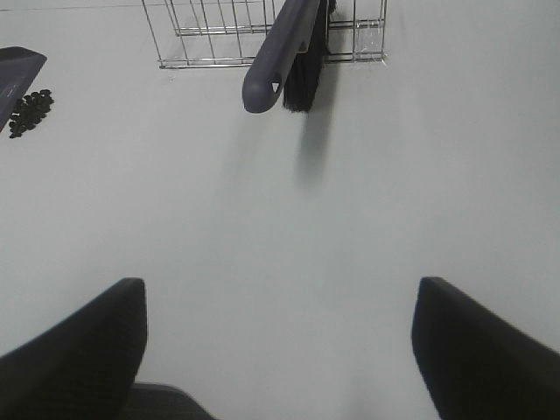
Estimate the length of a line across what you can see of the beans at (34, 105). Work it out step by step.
Actual size: about 7.7 cm
Edge pixels: (9, 131), (50, 90)
Size in the image = sqrt((50 - 9)^2 + (131 - 90)^2) = 58 px
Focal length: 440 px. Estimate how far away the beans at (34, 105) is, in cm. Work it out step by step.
Distance from the camera = focal length * actual size / size in the image = 440 * 7.7 / 58 = 58.4 cm
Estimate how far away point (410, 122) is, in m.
0.485
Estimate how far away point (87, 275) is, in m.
0.394
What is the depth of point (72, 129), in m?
0.522
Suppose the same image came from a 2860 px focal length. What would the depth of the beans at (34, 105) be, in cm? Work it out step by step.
Distance from the camera = focal length * actual size / size in the image = 2860 * 7.7 / 58 = 379.7 cm
